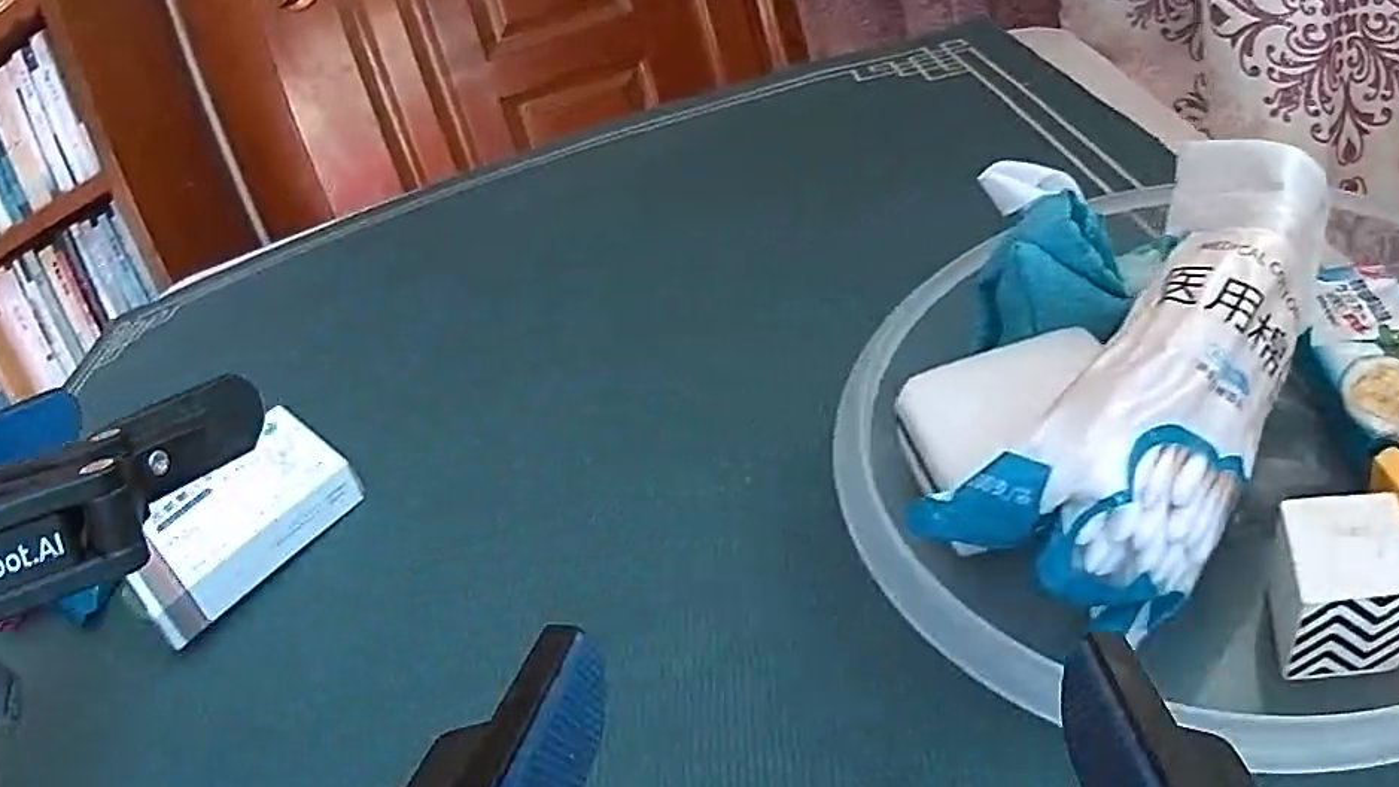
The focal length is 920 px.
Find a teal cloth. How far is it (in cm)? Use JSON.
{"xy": [1052, 276], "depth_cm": 24.7}
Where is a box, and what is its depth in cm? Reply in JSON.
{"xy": [242, 519], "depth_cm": 29.2}
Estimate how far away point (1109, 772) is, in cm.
9.5
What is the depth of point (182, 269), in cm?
91.6
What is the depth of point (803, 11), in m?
0.78
